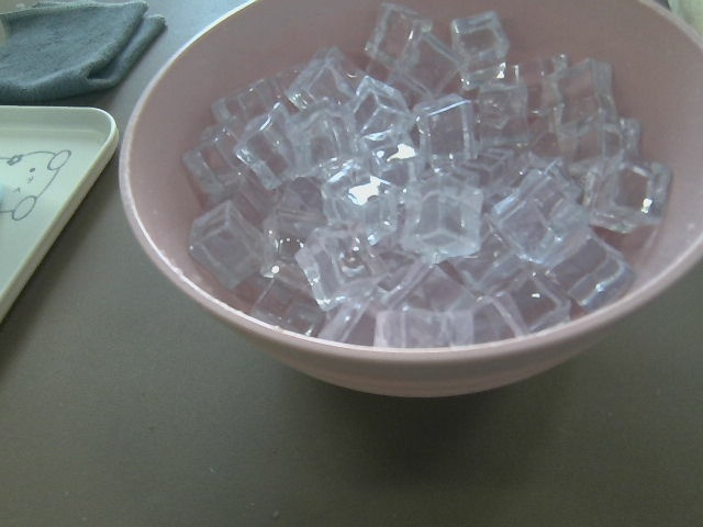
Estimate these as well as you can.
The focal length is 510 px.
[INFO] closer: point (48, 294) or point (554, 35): point (554, 35)
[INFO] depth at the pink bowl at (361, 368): 4.9 inches
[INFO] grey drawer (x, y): not visible
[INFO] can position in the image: no can in view
